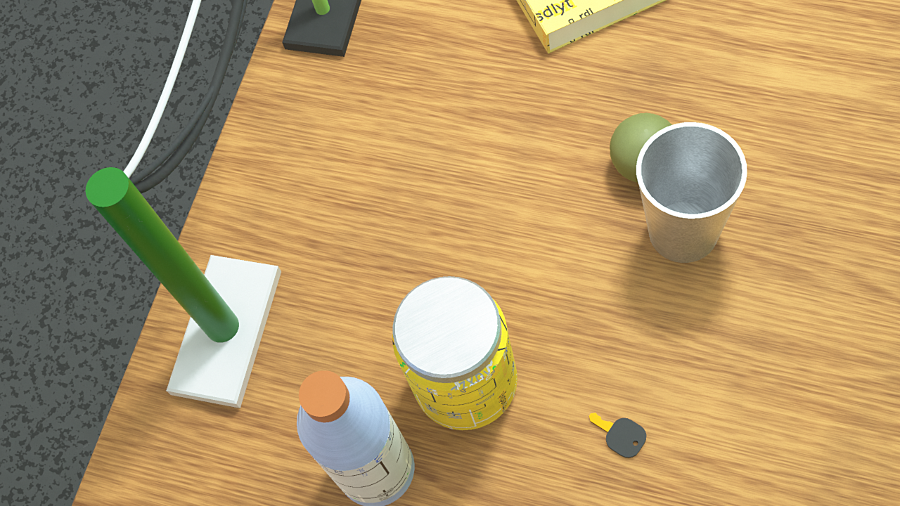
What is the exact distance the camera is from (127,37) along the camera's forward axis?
7.447 ft

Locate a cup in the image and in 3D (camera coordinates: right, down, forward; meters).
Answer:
(689, 185), at (0.190, -0.053, 0.954)

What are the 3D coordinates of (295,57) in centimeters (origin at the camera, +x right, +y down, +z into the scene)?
(-13.9, -17.6, 108.5)

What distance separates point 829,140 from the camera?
3.237 ft

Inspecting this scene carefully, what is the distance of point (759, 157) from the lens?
988 mm

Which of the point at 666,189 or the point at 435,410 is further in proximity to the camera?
the point at 666,189

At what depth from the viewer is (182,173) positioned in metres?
2.132

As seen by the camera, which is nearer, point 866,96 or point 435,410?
point 435,410

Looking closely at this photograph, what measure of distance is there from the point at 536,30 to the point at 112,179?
44.7 cm

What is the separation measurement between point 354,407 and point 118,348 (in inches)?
52.41

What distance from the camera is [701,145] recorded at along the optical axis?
0.906 meters

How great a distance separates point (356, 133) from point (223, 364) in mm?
234

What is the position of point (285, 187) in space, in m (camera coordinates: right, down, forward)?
(-0.141, -0.056, 1.031)

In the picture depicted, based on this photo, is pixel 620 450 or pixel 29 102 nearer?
pixel 620 450

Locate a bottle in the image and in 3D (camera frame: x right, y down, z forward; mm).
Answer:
[354,438], at (-62, 120, 778)

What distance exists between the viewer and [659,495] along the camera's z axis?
0.886 meters

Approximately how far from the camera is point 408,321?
32.76 inches

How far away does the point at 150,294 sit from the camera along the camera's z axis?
2.041m

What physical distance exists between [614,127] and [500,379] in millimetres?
271
